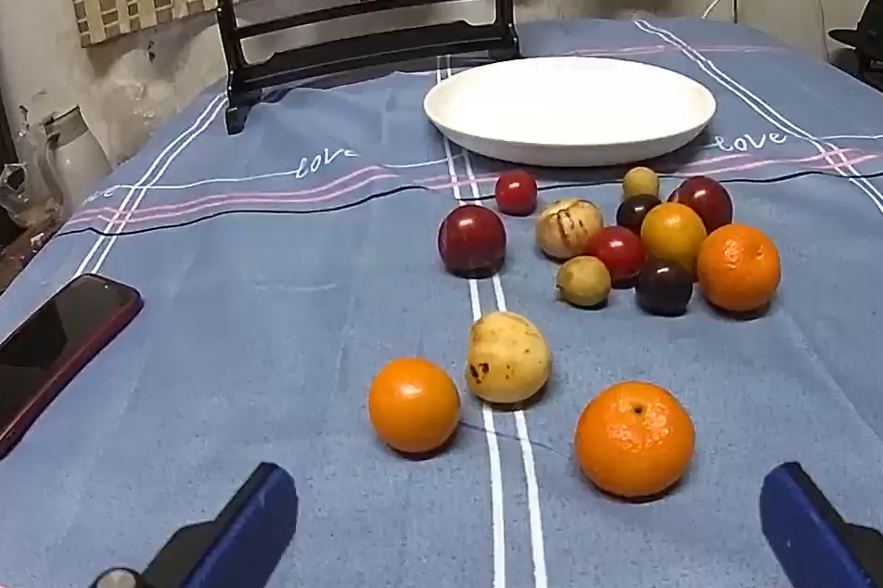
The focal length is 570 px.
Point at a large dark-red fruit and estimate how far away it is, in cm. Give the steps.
Position in the image: (471, 235)
Endpoints: (472, 204), (472, 274)
Size in pixels = 274 - 204 = 70 px
Real size ~ 3.8 cm
Depth = focal length * real size / size in pixels = 570 * 3.8 / 70 = 30.9 cm
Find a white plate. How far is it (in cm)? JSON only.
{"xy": [528, 109], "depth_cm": 52.1}
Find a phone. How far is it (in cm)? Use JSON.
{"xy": [49, 348], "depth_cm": 26.5}
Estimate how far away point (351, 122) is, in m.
0.52
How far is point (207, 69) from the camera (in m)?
1.15
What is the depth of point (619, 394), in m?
0.20
